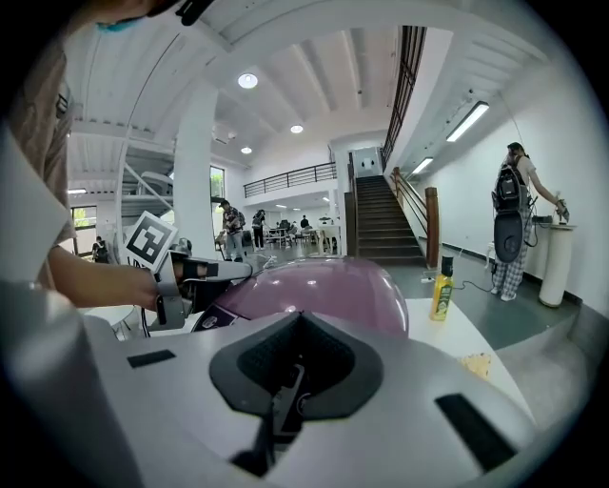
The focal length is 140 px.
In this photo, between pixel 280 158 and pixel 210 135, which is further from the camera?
pixel 280 158

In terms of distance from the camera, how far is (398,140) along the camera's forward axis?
2630mm

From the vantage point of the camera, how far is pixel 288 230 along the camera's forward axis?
5861mm

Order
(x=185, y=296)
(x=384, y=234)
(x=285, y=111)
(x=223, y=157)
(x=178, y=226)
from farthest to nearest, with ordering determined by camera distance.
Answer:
(x=223, y=157)
(x=285, y=111)
(x=384, y=234)
(x=178, y=226)
(x=185, y=296)

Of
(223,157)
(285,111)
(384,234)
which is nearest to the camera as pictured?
(384,234)

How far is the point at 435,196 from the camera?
5.570 feet

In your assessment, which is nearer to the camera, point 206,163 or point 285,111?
point 206,163

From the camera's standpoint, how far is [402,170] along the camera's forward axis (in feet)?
12.335

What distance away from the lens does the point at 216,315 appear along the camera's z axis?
0.468 ft

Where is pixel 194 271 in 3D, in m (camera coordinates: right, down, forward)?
(-0.152, 0.040, 0.168)

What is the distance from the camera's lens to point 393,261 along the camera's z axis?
91.36 inches

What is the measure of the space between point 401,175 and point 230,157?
814.0 centimetres

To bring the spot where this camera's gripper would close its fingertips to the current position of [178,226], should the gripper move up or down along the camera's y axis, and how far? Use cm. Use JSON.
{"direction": "up", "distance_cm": 17.7}

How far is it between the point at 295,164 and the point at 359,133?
10.924 ft

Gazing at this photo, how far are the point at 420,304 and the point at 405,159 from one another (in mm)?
3986

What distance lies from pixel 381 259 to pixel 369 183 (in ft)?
12.226

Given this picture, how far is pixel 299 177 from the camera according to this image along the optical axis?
21.868 feet

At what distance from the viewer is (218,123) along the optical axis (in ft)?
14.912

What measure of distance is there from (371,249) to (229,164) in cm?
821.8

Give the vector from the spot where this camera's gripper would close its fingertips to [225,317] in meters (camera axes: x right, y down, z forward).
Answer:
(-0.081, 0.031, 0.031)

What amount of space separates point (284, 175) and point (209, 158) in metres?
6.452

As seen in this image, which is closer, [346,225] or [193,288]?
[193,288]

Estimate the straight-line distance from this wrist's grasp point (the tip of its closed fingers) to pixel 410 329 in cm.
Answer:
42.9

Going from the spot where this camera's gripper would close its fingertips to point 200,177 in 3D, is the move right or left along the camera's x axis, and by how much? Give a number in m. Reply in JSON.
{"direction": "left", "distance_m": 0.857}

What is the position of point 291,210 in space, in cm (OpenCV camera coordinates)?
(-75.2, -181.9, 802.1)

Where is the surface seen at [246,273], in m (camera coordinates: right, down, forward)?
(-0.090, 0.048, 0.212)

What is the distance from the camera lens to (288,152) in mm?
6662
